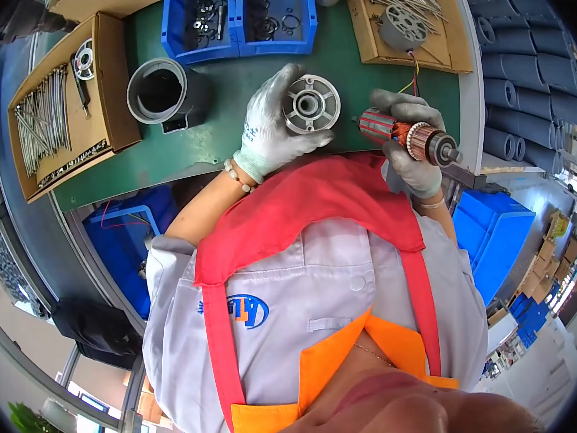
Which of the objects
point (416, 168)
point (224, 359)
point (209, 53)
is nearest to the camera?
point (224, 359)

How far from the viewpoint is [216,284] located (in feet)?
0.59

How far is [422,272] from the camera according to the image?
0.18 m

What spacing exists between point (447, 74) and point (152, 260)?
652 millimetres

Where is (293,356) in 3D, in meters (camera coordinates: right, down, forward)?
(0.004, 0.106, 0.145)

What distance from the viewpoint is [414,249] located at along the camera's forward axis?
7.60 inches

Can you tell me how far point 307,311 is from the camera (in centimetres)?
16.9

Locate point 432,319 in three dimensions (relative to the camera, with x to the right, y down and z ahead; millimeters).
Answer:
(134, 95, 157)

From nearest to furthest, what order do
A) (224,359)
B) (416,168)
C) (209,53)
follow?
1. (224,359)
2. (416,168)
3. (209,53)

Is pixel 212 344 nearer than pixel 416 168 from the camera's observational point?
Yes

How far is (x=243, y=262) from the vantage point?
18.6cm

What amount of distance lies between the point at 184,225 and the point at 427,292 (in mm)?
315

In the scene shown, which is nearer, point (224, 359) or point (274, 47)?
point (224, 359)

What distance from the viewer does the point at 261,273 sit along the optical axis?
0.623 feet

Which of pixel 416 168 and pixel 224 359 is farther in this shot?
pixel 416 168

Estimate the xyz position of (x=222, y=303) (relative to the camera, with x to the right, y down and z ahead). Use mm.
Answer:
(-56, 75, 174)

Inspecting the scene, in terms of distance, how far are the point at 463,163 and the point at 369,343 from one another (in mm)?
461

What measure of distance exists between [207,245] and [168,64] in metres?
0.22

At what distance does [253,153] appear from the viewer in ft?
0.90

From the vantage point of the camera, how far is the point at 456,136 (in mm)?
374

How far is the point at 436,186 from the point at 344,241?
164 mm

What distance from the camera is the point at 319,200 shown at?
0.23 metres

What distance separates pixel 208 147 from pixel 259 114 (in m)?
0.15
